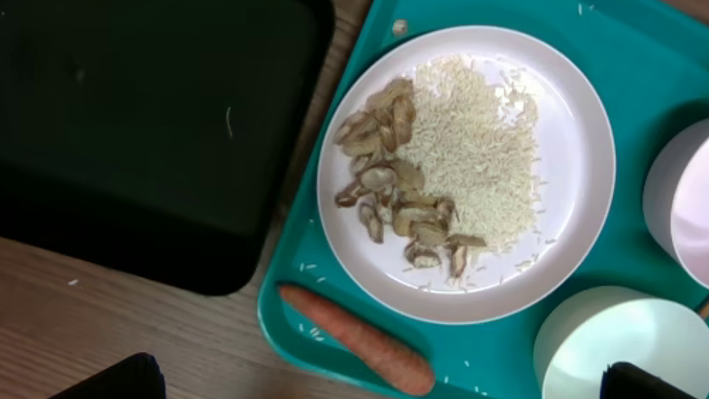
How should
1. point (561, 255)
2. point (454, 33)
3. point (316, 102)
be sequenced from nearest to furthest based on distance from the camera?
1. point (454, 33)
2. point (316, 102)
3. point (561, 255)

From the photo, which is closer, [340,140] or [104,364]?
[340,140]

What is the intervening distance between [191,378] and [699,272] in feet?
1.172

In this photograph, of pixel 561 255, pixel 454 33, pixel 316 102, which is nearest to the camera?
pixel 454 33

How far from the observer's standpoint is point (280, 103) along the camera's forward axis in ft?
0.929

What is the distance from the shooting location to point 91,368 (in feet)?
1.067

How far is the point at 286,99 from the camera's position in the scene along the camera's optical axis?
11.13 inches

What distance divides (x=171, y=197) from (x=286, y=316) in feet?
0.356

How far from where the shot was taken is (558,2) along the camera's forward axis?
27.5 centimetres

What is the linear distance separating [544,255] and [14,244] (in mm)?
346

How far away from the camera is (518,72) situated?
10.97 inches

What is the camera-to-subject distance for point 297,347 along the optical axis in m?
0.317

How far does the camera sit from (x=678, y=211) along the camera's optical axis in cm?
30.6

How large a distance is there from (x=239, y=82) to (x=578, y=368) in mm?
314

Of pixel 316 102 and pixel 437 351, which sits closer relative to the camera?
pixel 316 102

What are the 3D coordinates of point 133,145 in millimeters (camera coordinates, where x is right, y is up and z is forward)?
(-133, 33, 287)

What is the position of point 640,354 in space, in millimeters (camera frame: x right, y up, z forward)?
(218, -118, 331)

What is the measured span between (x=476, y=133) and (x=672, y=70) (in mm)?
137

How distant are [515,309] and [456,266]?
5.1 cm

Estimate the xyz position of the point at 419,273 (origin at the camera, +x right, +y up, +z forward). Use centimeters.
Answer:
(4.4, -5.1, 31.0)

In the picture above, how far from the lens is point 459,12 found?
27.4 centimetres

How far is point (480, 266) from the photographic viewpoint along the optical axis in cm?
31.0

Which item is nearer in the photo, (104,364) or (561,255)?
(561,255)
